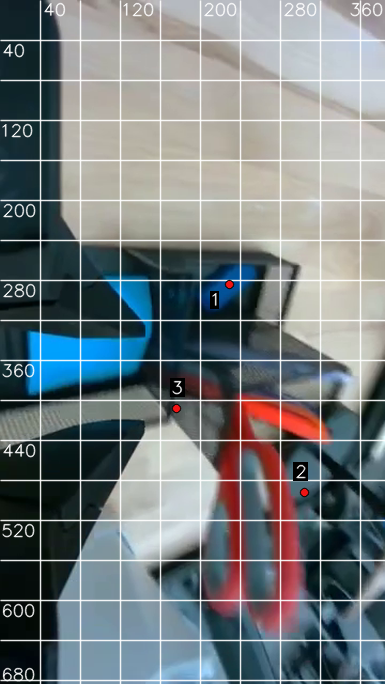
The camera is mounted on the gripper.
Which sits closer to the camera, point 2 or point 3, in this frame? Point 3.
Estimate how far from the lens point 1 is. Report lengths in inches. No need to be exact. 10 inches.
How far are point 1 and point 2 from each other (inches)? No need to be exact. 15 inches.
